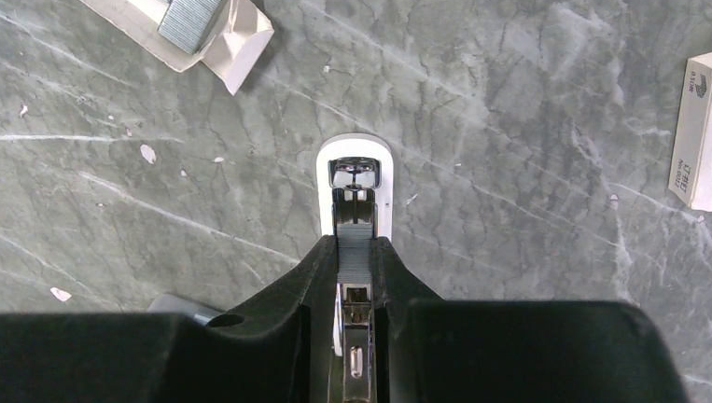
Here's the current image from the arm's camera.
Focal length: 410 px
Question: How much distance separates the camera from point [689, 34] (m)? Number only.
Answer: 0.131

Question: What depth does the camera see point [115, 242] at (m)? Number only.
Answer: 0.193

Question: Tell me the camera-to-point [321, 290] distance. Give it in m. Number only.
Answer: 0.095

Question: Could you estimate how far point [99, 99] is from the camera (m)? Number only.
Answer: 0.155

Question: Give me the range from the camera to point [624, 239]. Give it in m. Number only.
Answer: 0.179

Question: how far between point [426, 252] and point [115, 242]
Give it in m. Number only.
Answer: 0.146

